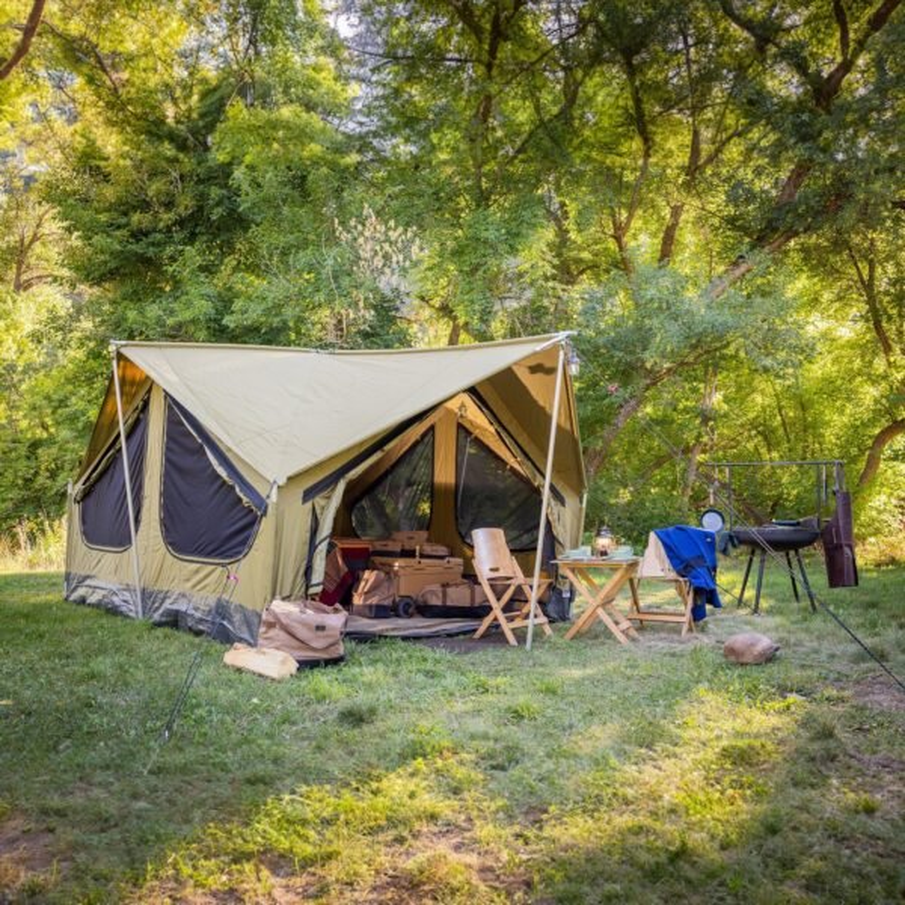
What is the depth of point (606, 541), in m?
5.715
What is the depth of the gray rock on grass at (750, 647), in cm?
453.7
